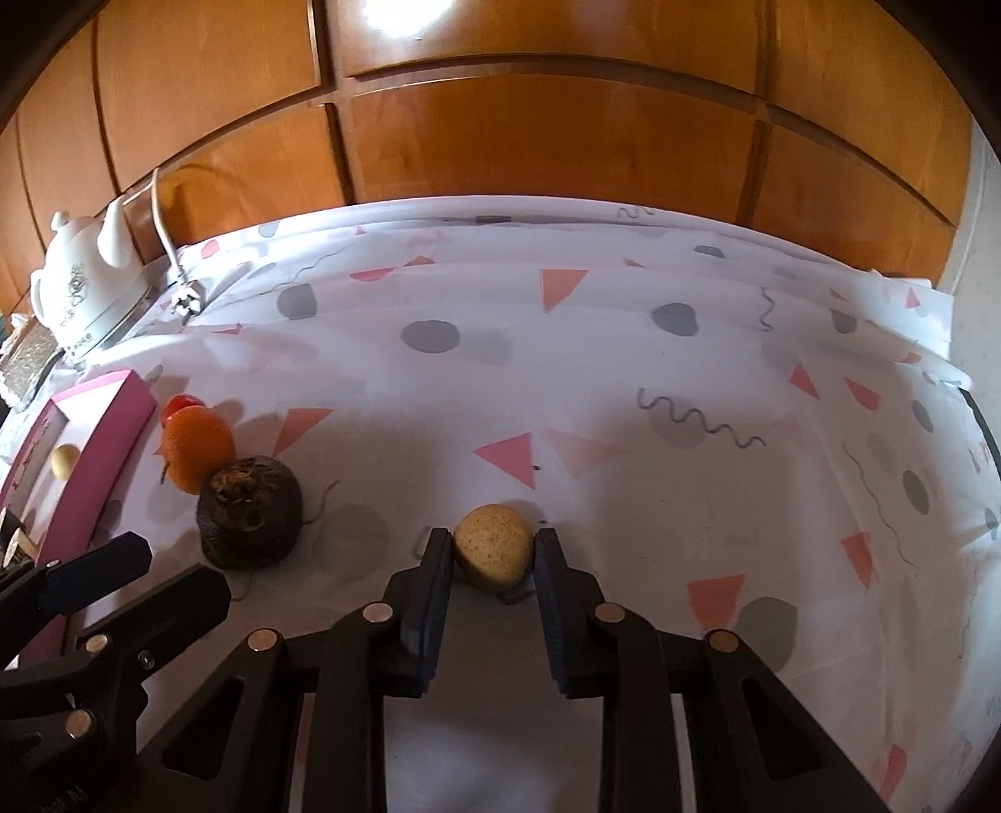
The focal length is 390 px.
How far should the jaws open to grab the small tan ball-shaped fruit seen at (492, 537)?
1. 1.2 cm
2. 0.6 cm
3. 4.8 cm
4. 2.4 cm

4

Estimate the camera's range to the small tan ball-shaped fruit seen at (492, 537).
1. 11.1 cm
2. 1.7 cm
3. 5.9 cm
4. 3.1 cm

1

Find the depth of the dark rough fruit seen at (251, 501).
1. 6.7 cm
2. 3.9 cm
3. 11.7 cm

3

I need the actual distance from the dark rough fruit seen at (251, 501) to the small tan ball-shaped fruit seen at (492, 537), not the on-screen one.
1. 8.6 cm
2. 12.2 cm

1

